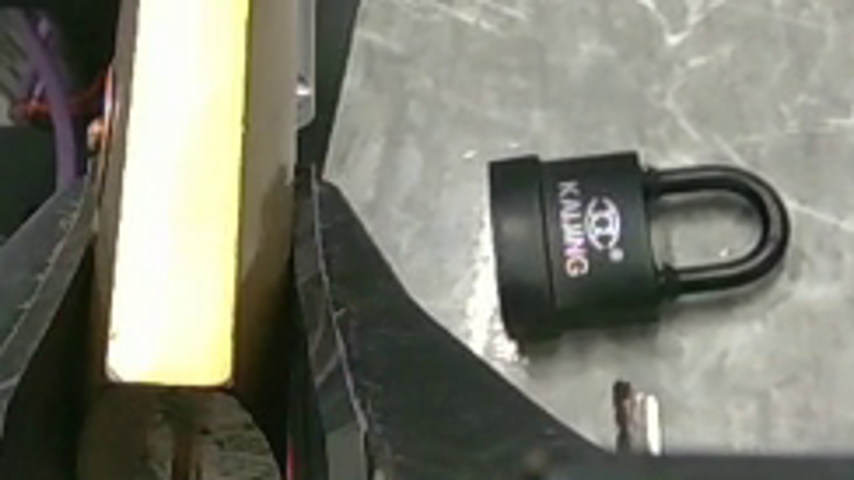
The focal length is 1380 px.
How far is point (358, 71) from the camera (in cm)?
51.4
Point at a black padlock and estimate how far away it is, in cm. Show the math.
Position in the image: (568, 222)
Endpoints: (494, 253), (787, 224)
Apparent size = sqrt((787 - 494)^2 + (253 - 224)^2) = 294 px
Actual size ≈ 8.8 cm
Depth = focal length * actual size / apparent size = 1380 * 8.8 / 294 = 41.3 cm
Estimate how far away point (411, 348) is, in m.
0.095
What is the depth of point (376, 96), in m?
0.505
